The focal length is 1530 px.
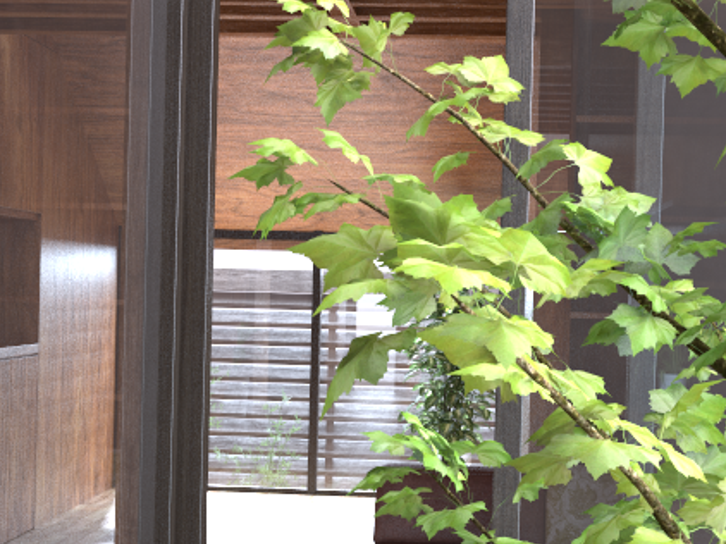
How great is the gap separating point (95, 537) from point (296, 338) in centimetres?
683

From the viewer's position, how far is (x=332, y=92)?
212cm

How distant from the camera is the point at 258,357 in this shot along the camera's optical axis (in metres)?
9.04

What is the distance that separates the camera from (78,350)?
208 cm

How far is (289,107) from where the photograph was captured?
315 inches

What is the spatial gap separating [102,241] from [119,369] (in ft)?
0.74

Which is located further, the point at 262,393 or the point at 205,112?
the point at 262,393

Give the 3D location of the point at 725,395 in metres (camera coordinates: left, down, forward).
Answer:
(-0.61, 0.21, 2.58)

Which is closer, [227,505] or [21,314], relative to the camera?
[21,314]

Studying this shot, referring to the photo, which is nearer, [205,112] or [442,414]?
[205,112]

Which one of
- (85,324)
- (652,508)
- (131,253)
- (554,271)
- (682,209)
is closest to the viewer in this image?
(554,271)

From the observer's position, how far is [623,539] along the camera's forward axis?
1637mm

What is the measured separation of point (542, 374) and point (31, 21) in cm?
91

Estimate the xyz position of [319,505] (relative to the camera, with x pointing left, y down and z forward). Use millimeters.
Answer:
(247, 1314, 8560)

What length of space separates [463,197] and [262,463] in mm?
8099

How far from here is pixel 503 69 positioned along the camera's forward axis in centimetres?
204

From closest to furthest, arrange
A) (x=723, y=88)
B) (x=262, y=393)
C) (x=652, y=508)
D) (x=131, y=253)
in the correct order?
(x=652, y=508) < (x=723, y=88) < (x=131, y=253) < (x=262, y=393)

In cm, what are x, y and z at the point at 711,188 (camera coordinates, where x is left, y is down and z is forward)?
(-59, -14, 259)

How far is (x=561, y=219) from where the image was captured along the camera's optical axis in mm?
1868

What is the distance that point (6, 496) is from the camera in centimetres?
178

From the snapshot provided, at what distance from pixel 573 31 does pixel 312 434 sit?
21.5ft

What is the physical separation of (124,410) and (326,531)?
542 centimetres

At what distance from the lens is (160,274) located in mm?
2590
